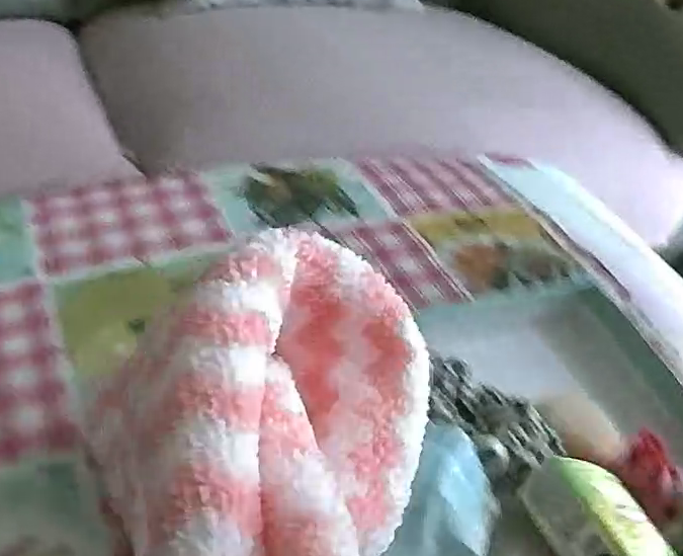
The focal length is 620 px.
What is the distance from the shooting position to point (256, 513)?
3.78 inches

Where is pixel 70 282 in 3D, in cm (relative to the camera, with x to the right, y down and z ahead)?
(-15.7, -0.3, 34.1)

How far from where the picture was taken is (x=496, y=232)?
46.2cm

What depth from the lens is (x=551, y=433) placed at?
264mm

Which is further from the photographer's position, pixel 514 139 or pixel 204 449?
pixel 514 139

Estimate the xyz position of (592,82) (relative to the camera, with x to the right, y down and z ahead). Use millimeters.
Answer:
(388, -323, 891)

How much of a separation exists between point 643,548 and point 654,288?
332 millimetres

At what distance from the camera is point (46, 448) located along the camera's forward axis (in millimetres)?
254

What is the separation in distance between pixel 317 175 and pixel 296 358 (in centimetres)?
36.1

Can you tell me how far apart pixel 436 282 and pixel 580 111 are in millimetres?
511

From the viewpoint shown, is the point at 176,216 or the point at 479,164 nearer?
the point at 176,216

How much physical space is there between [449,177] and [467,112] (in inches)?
7.30

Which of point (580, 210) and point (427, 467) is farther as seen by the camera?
point (580, 210)

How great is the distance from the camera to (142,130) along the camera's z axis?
0.565m

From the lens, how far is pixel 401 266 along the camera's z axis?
1.335 feet

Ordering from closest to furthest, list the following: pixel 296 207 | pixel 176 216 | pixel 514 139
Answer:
pixel 176 216 < pixel 296 207 < pixel 514 139

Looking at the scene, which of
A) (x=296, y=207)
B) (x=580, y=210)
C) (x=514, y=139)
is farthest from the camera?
(x=514, y=139)

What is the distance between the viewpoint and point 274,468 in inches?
4.07

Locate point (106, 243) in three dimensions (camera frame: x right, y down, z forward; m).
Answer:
(-0.146, -0.026, 0.373)

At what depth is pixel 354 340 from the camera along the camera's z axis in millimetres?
131

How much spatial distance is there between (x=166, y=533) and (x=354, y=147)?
0.492 m

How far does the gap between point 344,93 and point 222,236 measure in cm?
29.6

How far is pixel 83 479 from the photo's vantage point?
0.247 m
